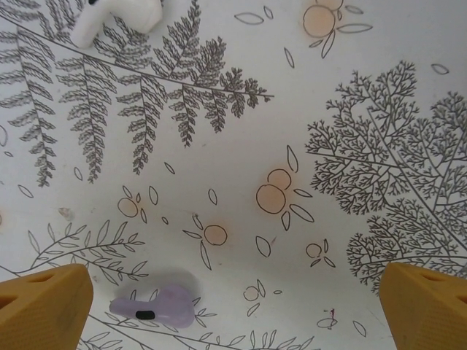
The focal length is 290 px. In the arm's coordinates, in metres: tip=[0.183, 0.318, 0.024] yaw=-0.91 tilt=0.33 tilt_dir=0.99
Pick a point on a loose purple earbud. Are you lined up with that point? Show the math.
Loose purple earbud: at (156, 305)
Spot straight below the gripper: (239, 261)
Gap right in the image ≈ -0.031 m
Gap up in the image ≈ -0.017 m
Image right, in the arm's axes = (cos(yaw), sin(yaw)) = (cos(-0.91), sin(-0.91)) = (0.614, -0.790)
Image up, in the arm's axes = (-sin(yaw), cos(yaw)) = (0.790, 0.614)
Move = gap right × image right + gap up × image up = -0.031 × (0.614, -0.790) + (-0.017) × (0.790, 0.614) = (-0.032, 0.014) m
Target = tip + move = (0.183, 0.318) + (-0.032, 0.014) = (0.151, 0.332) m
Distance to move = √((-0.032)² + 0.014²) = 0.035 m
Lined up (within 0.02 m)? 0.035 ≥ 0.02, so no
